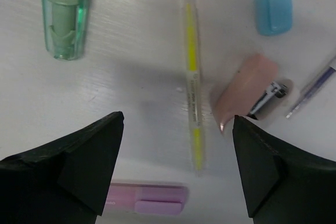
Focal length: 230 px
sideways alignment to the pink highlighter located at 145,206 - Left 1 in.
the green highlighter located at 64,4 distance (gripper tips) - 4 in.
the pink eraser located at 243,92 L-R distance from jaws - Right 2 in.
